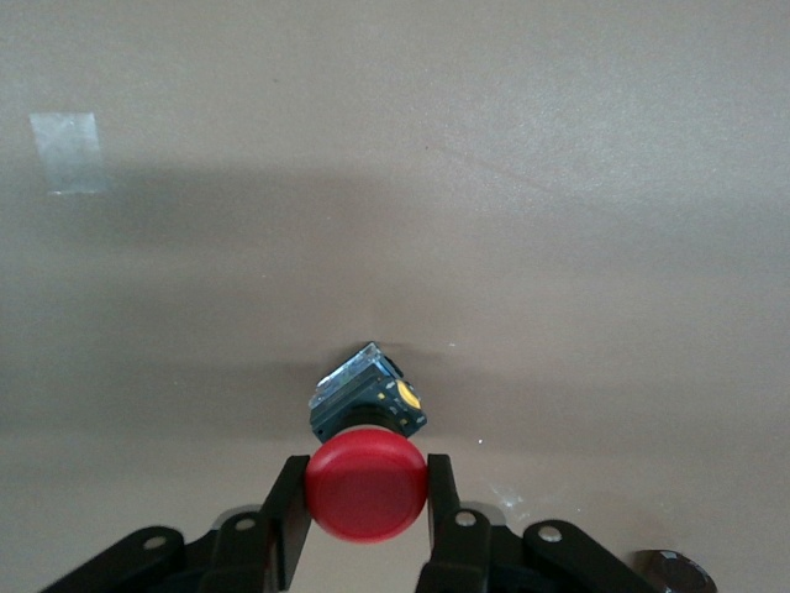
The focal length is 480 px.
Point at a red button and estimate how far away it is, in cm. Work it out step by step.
Position in the image: (365, 481)
Edges: (306, 486), (426, 486)
Apparent size = 426 − 306 = 120 px
Real size ≈ 3.6 cm
Distance from the camera = focal length × real size ÷ apparent size = 480 × 3.6 ÷ 120 = 14.4 cm
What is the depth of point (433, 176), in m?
0.192
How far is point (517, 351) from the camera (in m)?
0.214
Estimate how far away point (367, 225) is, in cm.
19.7
